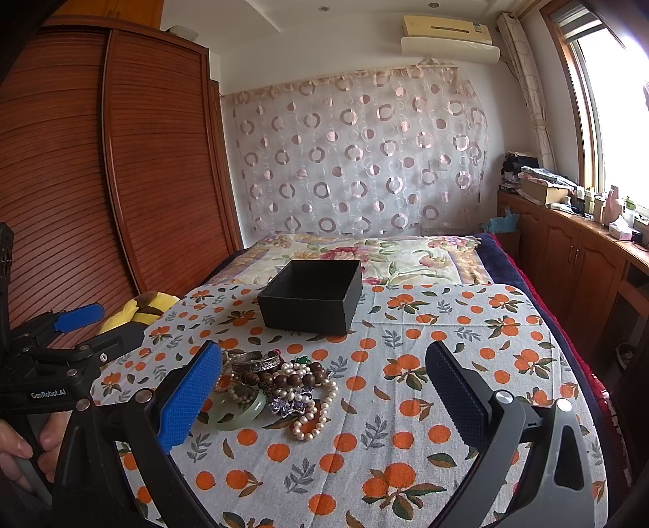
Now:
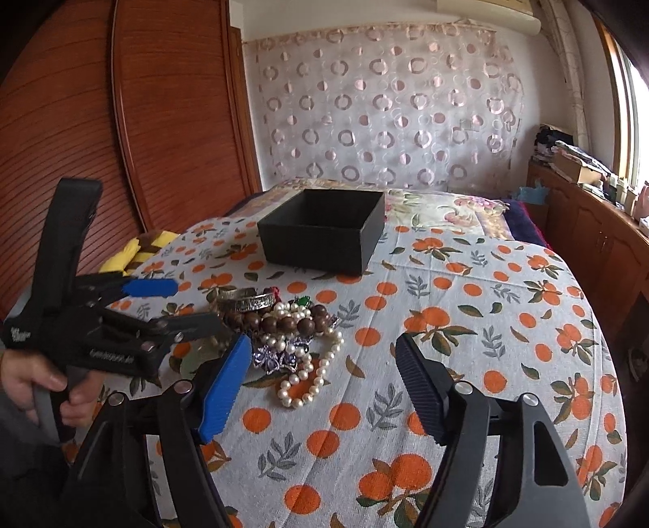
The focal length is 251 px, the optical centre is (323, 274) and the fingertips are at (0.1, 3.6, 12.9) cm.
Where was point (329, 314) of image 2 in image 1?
[324, 369]
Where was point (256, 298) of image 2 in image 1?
[266, 361]
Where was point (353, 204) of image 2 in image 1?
[334, 273]
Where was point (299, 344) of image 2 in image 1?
[304, 393]
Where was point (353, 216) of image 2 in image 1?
[334, 282]
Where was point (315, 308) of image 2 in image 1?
[313, 365]
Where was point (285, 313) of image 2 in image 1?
[291, 371]
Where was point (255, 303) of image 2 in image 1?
[265, 365]
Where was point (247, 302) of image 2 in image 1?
[259, 364]
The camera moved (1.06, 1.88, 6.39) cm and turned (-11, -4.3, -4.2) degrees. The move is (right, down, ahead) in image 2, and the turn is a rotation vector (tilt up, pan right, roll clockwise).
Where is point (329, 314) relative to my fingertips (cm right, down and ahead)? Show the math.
Same point in image 1: (324, 369)
Lens distortion: small
Without the rotation = (324, 369) rotated by (11, 4.3, 4.2) degrees = (337, 318)
Parallax in x = 337 - 329 = 8 px, too small to triangulate
Depth ~ 23.1 cm
Right of the camera = (x - centre x) * depth / focal length = (329 - 323) * 23.1 / 251 = 0.6 cm
Down from the camera = (y - centre y) * depth / focal length = (314 - 274) * 23.1 / 251 = 3.7 cm
Offset = (right, down, depth) - fingertips = (0.6, 3.7, 23.1) - (0.1, 3.6, 12.9) = (0.5, 0.1, 10.2) cm
Between the fingers? no
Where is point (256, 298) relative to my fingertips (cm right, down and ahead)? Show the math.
Same point in image 1: (266, 361)
Lens distortion: too large to triangulate
Depth ~ 21.2 cm
Right of the camera ~ -5.8 cm
Down from the camera ~ 2.1 cm
Offset = (right, down, depth) - fingertips = (-5.8, 2.1, 21.2) - (0.1, 3.6, 12.9) = (-5.9, -1.5, 8.3) cm
Between the fingers? no
